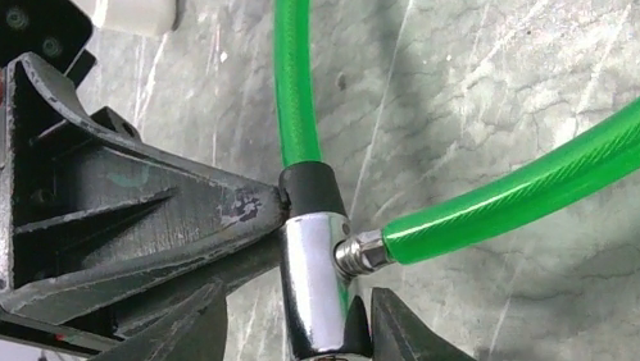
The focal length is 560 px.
### Estimate how far pixel (x=145, y=149) lies from pixel (x=430, y=248) in the physical scene. Use inches. Leave out the unit.
3.7

### What's the depth of pixel (x=145, y=149) in this frame in inches? Leave out the unit.
6.9

### Find the real distance, not the image one, between pixel (x=482, y=64) and pixel (x=608, y=155). Use inches. Leave out the unit.
2.6

### How far away does pixel (x=608, y=155) sit from the point where this was shot in inches? Leave out the unit.
4.3

### Is pixel (x=513, y=54) in front of pixel (x=395, y=330), as seen from the camera?
No.

